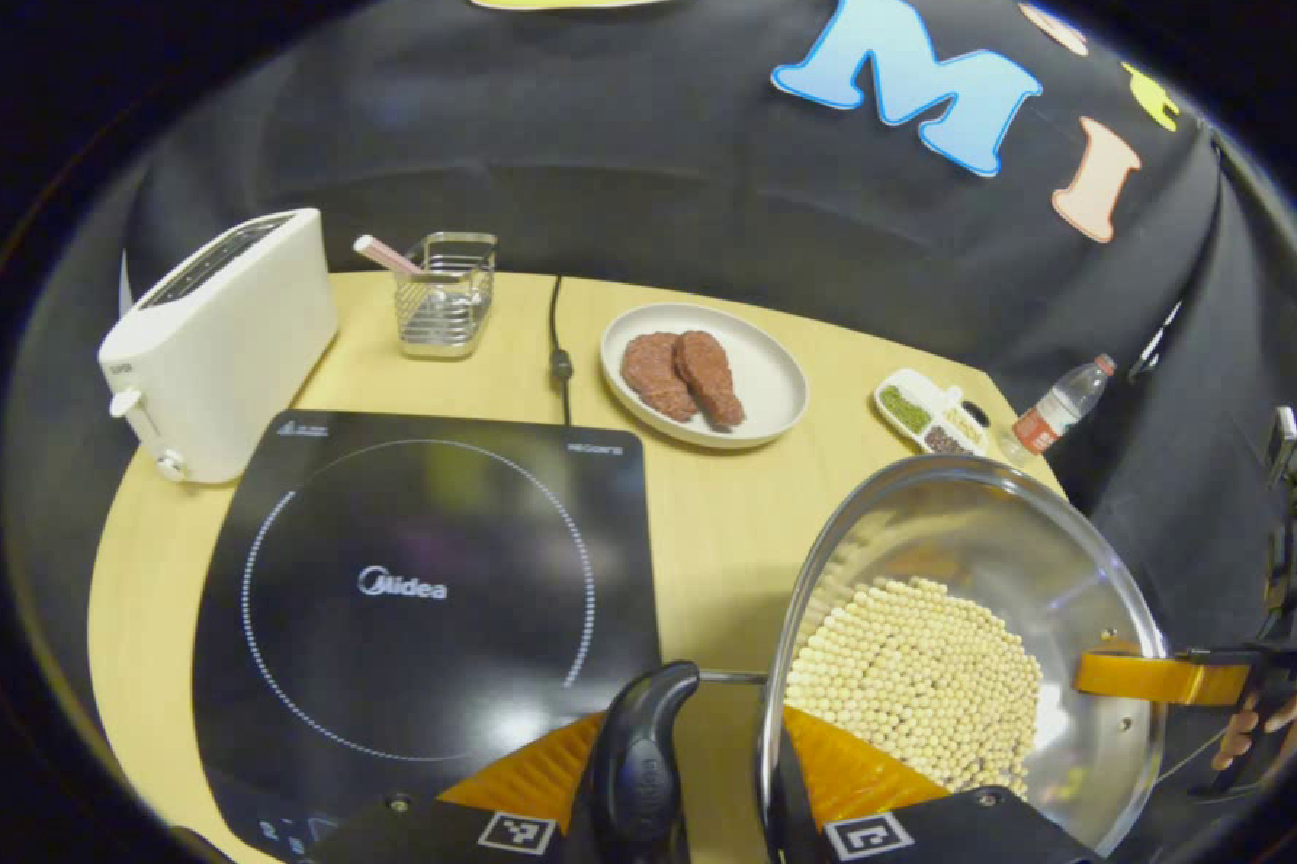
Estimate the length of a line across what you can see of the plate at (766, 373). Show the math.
True span ≈ 21.9 cm
Edges: (601, 350), (807, 402)
Span in pixels = √((807 − 601)² + (402 − 350)²) = 212 px
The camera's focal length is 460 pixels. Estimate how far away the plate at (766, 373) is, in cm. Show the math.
Distance from the camera = focal length × true span / span in pixels = 460 × 21.9 / 212 = 47.5 cm
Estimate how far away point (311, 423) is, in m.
0.25
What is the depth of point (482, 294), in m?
0.38
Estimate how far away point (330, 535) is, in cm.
21.3
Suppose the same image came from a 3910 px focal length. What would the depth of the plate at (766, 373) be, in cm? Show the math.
Distance from the camera = focal length × true span / span in pixels = 3910 × 21.9 / 212 = 403.9 cm
